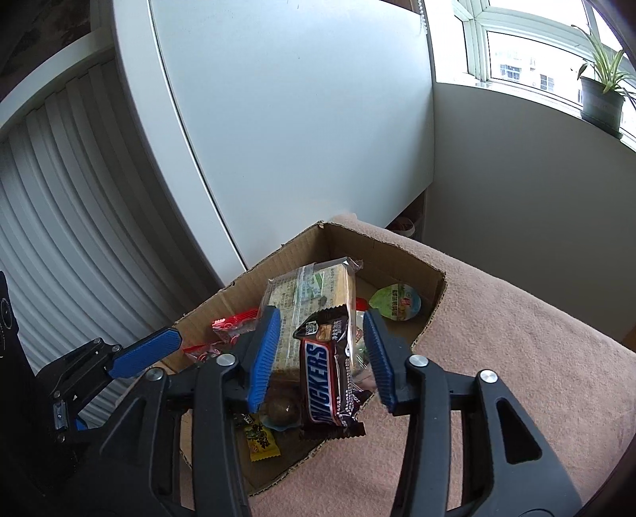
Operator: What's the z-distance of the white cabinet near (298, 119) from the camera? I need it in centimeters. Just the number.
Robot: 29.3
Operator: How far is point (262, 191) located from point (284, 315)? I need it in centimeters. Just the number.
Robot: 17.1
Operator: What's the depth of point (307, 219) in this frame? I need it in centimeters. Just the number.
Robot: 37.9
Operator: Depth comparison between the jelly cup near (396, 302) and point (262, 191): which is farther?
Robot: point (262, 191)
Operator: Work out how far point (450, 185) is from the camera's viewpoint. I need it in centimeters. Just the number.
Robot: 65.2
